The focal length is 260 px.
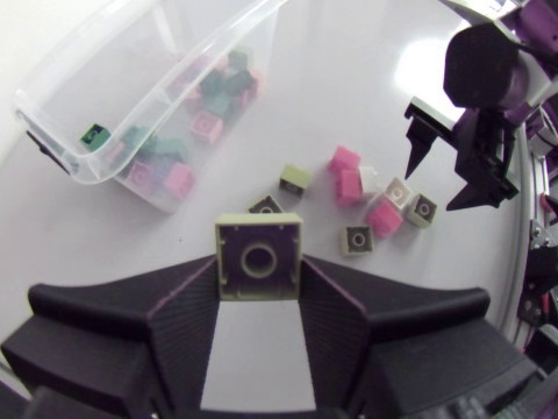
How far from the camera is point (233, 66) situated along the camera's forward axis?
8.82 inches

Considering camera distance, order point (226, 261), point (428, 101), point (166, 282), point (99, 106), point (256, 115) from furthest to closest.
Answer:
point (428, 101), point (256, 115), point (99, 106), point (226, 261), point (166, 282)

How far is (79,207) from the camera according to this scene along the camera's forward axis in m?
0.287

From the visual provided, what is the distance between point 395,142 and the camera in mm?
347

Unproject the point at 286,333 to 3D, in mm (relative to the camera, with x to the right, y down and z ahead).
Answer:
(10, 133, 260)

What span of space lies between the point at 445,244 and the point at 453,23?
71.9cm

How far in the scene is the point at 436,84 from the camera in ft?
1.316

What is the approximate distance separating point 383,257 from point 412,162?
0.116 meters

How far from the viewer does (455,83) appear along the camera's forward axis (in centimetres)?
14.0

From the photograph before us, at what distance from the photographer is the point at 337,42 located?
0.416 meters

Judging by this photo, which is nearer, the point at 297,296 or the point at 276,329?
the point at 297,296

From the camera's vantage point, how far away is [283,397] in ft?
0.774

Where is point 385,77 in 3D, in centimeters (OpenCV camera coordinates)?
(19.0, -22.5, 39.2)

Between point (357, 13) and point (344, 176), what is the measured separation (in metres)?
0.462

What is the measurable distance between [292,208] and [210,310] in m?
0.223

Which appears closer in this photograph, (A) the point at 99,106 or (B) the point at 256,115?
(A) the point at 99,106

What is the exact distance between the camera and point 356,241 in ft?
0.926

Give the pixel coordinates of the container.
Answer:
(50,128)
